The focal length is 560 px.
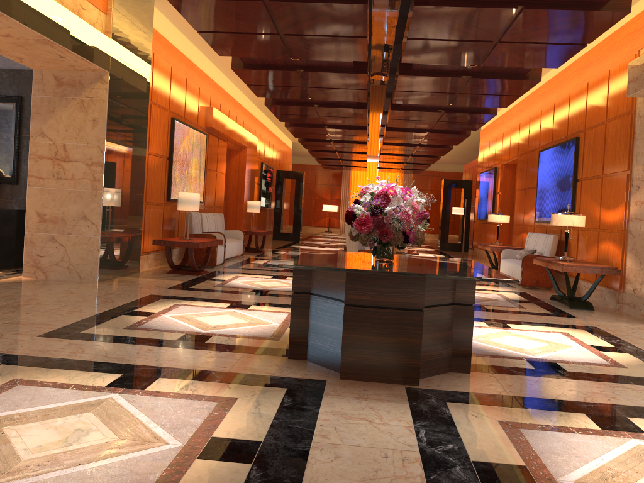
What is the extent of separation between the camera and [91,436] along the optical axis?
2.55m

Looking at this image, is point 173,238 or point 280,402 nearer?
point 280,402

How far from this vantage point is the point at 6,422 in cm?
266

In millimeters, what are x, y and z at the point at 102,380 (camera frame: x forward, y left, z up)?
(3360, 1325, -971)

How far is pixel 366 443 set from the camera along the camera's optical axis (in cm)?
266

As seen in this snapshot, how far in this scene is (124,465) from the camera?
7.52 feet

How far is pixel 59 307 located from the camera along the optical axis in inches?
217

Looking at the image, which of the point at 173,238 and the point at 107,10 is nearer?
the point at 107,10

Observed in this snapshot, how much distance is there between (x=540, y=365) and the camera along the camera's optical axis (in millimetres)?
4343

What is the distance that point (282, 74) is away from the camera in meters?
9.03

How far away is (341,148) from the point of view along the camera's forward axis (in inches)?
736

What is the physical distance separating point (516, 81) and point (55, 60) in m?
6.49

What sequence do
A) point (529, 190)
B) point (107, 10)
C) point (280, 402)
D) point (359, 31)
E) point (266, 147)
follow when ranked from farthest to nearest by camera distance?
1. point (266, 147)
2. point (529, 190)
3. point (107, 10)
4. point (359, 31)
5. point (280, 402)

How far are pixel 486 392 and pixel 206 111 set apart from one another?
944cm

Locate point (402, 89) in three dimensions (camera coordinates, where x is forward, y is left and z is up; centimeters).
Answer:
(960, -139, 223)

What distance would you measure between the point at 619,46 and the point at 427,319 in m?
6.32

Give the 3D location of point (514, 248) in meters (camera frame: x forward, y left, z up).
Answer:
(11.37, -3.93, -0.59)

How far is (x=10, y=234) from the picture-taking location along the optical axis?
7982mm

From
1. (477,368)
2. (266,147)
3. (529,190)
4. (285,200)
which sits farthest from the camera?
(285,200)

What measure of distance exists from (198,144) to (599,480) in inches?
386

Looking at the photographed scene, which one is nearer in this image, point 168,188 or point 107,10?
point 107,10

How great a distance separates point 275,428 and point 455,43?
5595 millimetres

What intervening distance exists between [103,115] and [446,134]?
30.6ft
